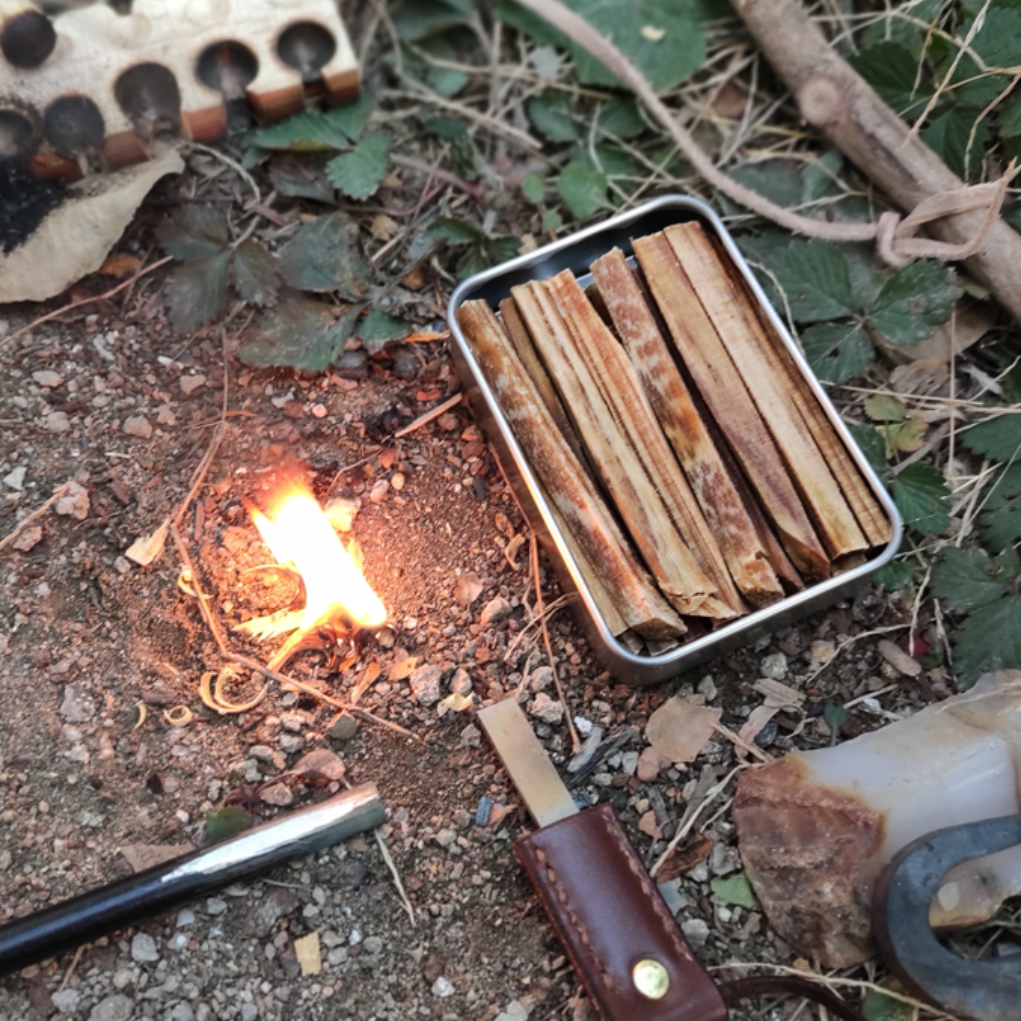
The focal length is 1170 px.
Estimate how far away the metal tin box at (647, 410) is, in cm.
32.7
